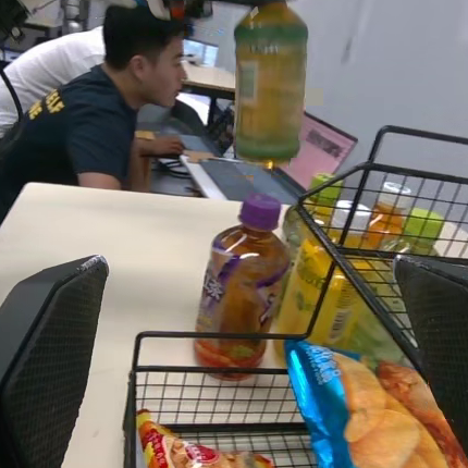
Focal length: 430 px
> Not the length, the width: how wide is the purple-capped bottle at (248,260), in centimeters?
5.9 centimeters
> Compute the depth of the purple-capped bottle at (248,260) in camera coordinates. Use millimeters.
322 millimeters
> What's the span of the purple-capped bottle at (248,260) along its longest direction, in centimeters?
14.5 centimeters
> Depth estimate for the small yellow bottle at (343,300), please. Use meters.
0.343 meters
